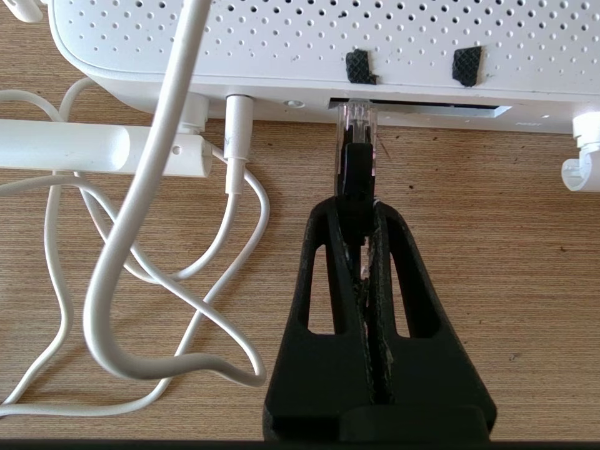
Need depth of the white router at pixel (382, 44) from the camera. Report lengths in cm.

12.2 cm

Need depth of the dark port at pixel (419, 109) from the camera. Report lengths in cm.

14.0 cm

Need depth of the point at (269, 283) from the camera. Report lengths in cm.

15.9 cm

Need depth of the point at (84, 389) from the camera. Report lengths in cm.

15.8 cm

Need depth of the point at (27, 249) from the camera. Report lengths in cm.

16.2 cm

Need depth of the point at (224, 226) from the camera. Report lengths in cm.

13.5 cm

